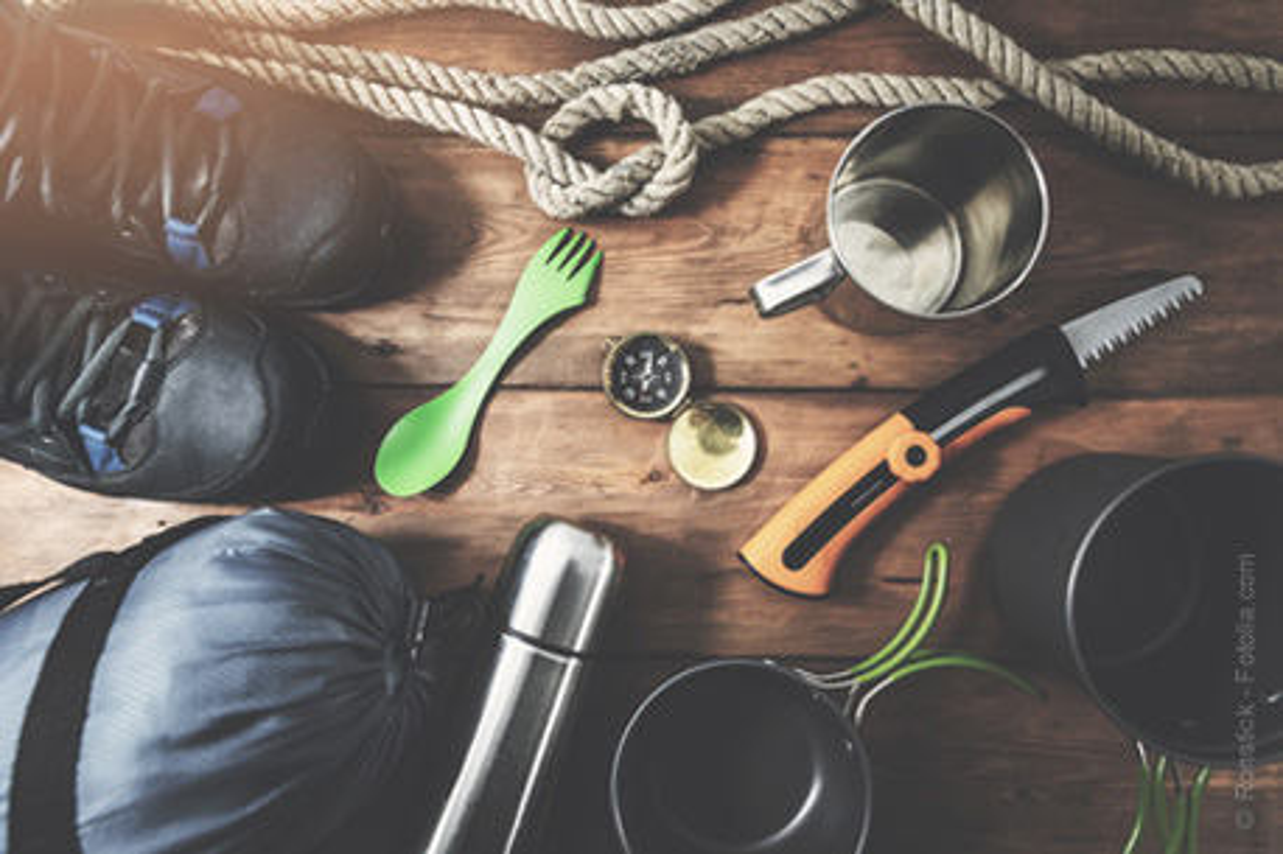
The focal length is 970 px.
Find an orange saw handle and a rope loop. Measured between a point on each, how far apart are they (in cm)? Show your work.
Orange saw handle: pixel (909, 457), depth ≈ 46.7 cm
Rope loop: pixel (626, 175), depth ≈ 49.5 cm
Offset across the image ≈ 19.9 cm
Depth offset = 49.5 − 46.7 = 2.8 cm
Straight-line distance = √(offset across the image² + depth offset²) = √(19.9² + 2.8²) = 20.1 cm
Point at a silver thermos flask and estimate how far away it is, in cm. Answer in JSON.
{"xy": [522, 690], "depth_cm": 45.9}
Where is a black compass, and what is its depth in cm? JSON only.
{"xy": [645, 376], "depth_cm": 50.8}
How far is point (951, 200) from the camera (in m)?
0.49
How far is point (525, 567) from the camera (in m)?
0.47
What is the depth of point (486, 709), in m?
0.46
